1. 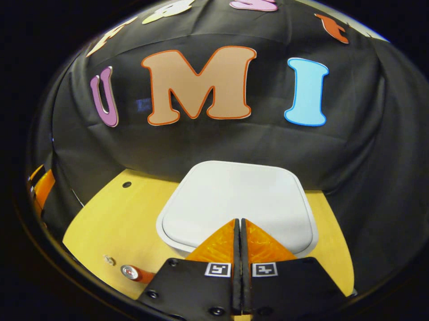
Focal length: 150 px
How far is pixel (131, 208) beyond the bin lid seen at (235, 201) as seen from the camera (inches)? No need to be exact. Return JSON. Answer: {"result_in": 12}
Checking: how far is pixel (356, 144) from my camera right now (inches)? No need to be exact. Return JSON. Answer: {"result_in": 14}
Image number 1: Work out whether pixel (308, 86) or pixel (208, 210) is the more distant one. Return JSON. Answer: {"result": "pixel (308, 86)"}
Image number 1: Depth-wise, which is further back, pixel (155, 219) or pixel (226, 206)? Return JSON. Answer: {"result": "pixel (155, 219)"}
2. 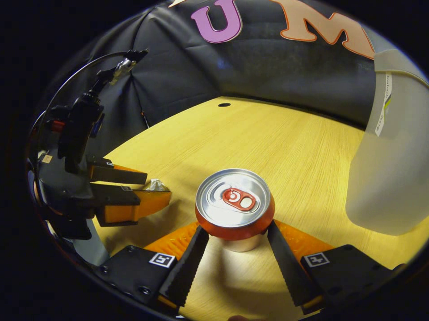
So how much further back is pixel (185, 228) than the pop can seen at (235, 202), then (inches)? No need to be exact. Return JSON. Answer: {"result_in": 1}
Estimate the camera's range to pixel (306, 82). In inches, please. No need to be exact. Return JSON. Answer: {"result_in": 13}
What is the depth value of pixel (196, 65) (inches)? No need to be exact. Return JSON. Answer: {"result_in": 20}
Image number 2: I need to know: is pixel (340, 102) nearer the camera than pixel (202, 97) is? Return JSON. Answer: {"result": true}
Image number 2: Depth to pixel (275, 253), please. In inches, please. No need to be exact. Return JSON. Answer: {"result_in": 4}
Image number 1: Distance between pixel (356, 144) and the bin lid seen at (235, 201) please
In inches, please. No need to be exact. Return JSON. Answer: {"result_in": 23}
